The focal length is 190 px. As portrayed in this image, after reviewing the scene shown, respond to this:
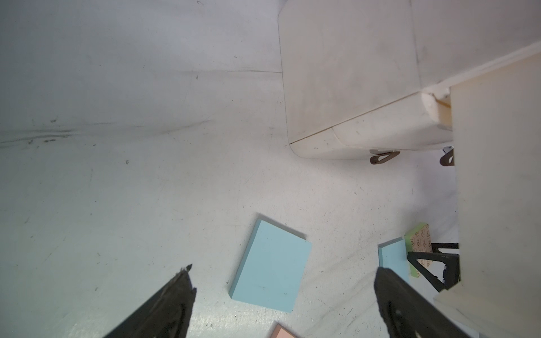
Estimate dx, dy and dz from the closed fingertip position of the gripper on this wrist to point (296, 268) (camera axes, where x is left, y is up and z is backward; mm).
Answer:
(-20, -60, -131)

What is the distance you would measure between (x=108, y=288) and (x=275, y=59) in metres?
0.275

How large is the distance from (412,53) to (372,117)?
0.142 ft

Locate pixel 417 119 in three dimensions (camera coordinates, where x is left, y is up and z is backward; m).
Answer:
(-0.094, 0.032, -0.130)

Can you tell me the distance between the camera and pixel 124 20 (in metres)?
0.166

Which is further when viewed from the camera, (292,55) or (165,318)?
(292,55)

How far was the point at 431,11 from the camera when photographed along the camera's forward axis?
112 mm

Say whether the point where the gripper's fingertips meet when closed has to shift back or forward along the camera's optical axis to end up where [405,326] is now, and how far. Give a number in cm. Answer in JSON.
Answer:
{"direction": "back", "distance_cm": 2.2}

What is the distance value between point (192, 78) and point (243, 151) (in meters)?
0.085

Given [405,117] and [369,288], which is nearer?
[405,117]

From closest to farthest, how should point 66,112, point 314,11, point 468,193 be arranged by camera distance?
point 468,193 < point 66,112 < point 314,11

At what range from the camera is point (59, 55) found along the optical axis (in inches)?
5.63

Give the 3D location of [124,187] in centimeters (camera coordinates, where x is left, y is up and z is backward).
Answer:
(12.8, -1.4, -15.7)

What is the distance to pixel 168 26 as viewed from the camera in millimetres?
184

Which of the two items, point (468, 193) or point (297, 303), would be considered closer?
point (468, 193)

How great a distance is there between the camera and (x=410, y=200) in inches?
15.57

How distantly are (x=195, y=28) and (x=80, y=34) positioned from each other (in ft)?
0.303

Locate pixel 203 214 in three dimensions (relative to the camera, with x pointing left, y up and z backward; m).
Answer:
(0.075, -0.042, -0.187)

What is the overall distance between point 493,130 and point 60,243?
0.289m

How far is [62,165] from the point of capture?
0.457ft

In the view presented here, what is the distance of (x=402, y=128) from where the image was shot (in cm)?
14.1

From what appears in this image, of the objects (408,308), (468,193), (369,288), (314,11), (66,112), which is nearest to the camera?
(408,308)

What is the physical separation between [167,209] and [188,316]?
10.6cm

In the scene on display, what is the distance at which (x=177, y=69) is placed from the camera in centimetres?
18.5

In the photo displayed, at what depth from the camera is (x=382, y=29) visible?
5.40 inches

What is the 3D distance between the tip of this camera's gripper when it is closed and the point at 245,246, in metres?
0.121

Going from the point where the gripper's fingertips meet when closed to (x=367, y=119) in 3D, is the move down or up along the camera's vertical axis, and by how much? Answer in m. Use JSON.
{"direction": "up", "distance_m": 0.088}
